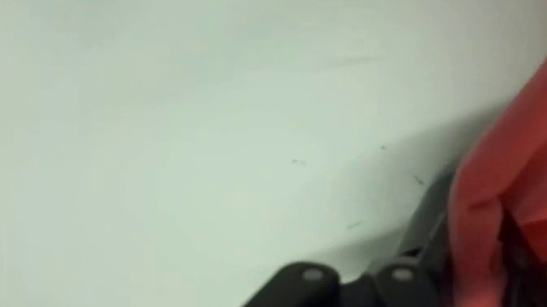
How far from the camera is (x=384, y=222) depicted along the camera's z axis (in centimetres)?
36.4

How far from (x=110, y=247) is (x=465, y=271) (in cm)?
40.4

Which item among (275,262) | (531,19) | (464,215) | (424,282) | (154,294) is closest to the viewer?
(424,282)

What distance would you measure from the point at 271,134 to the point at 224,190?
0.204 feet

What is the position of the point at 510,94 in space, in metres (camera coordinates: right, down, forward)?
(0.120, -0.030, 0.291)

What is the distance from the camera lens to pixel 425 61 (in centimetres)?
30.3

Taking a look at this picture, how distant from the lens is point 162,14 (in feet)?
1.172

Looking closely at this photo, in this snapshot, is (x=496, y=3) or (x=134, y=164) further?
(x=134, y=164)

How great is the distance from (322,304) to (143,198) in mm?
345

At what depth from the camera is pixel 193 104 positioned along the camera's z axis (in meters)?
0.380

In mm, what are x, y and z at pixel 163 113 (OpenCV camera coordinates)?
(-69, -25, 395)

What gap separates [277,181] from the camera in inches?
15.11

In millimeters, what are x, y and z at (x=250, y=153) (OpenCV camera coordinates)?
(-14, 0, 381)

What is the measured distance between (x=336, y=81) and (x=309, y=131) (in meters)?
0.038

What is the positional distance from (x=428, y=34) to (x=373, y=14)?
2.9 cm

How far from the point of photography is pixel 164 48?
0.368 m

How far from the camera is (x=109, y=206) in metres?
0.464

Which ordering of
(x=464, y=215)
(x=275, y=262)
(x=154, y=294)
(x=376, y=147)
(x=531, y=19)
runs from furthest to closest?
1. (x=154, y=294)
2. (x=275, y=262)
3. (x=376, y=147)
4. (x=531, y=19)
5. (x=464, y=215)

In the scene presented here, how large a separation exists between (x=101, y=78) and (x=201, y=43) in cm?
8.3

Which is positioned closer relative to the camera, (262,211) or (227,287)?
(262,211)

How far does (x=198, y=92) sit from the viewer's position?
374 millimetres

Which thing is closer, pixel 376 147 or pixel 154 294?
pixel 376 147

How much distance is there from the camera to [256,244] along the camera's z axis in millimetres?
420
